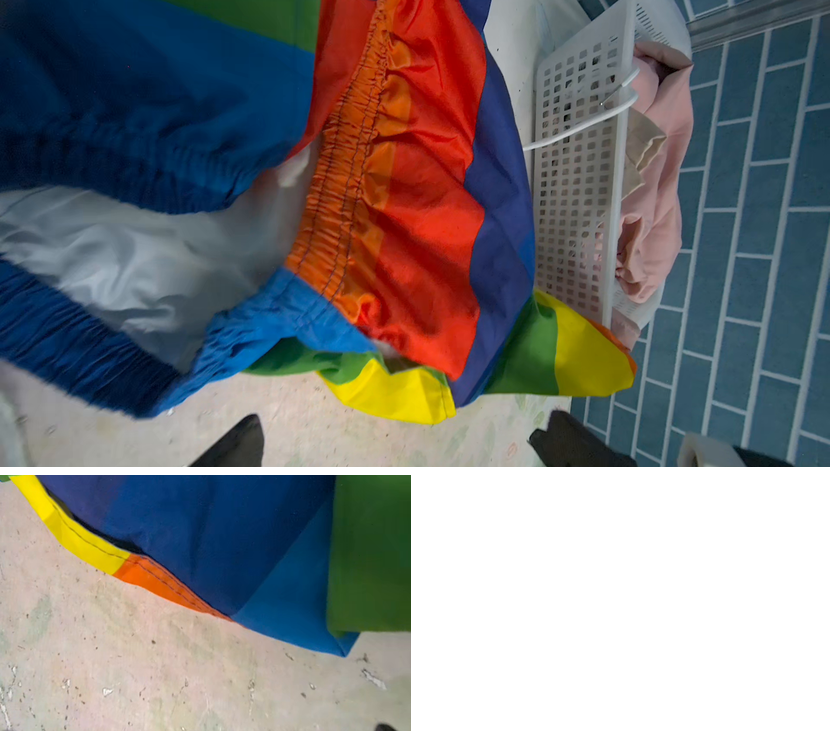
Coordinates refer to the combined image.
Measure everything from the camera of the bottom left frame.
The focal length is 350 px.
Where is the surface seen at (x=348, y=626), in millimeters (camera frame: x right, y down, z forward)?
(54, 7, 141)

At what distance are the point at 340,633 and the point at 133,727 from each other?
137 millimetres

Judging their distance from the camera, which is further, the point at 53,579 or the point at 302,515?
the point at 53,579

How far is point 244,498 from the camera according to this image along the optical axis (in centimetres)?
14.6

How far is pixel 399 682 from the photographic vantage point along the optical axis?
17.3cm

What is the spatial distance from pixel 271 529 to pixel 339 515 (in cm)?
2.7

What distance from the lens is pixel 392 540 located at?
130 mm

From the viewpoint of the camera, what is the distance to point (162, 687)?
8.44 inches

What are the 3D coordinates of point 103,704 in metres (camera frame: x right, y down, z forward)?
(-0.064, 0.057, 0.230)

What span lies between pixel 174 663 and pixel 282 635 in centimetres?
7.8

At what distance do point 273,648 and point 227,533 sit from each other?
0.222 feet

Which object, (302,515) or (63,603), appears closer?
(302,515)

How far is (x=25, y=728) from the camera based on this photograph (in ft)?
0.835

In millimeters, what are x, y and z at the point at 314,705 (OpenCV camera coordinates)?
(53, 45, 187)

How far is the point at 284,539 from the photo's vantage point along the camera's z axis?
14.6cm

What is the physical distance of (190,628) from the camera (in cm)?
20.5

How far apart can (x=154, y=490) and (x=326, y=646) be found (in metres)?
0.095

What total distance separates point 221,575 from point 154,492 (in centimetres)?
4.6

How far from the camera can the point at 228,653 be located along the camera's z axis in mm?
199

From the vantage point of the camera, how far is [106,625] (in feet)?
0.734
